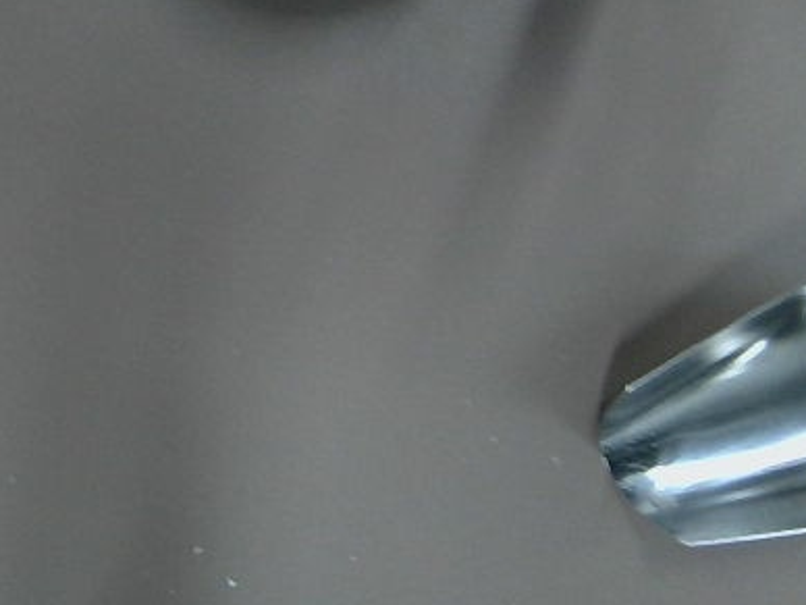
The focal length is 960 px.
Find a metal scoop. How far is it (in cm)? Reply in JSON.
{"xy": [786, 427], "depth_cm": 37.7}
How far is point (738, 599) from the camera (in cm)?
39.5
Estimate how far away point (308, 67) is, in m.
0.401
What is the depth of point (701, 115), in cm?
40.0
